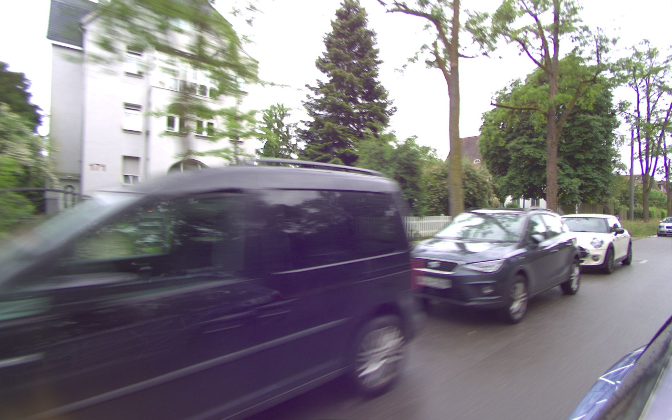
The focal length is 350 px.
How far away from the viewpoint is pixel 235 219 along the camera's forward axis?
2.07m

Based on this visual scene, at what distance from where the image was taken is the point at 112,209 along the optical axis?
68.1 inches

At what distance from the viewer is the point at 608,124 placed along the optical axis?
2782cm

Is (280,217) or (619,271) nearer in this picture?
(280,217)

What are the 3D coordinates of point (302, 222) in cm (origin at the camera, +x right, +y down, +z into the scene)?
(-21, 11, 250)

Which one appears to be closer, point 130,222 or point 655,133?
point 130,222

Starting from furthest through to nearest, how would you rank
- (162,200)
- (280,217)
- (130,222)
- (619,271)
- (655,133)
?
(655,133) > (619,271) > (280,217) > (162,200) > (130,222)

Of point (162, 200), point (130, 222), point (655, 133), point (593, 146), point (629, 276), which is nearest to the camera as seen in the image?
point (130, 222)

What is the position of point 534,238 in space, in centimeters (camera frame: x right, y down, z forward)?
(303, 46, 518)

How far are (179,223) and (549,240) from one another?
5580 millimetres

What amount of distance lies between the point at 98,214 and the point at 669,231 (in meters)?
31.6

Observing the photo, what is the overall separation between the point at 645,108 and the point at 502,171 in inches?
476

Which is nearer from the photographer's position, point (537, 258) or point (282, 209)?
point (282, 209)

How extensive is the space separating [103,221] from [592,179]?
3383 centimetres

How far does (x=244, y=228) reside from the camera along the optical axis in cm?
213

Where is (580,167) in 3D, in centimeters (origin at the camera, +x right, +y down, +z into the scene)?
(1994, -297, 2781)

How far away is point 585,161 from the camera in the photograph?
28.0m

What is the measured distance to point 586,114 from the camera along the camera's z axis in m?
26.4

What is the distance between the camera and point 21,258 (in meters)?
2.49

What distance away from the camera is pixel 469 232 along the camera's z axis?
21.9 ft

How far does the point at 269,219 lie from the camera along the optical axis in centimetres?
226

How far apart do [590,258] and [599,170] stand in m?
24.5

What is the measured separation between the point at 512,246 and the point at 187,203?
4413 millimetres
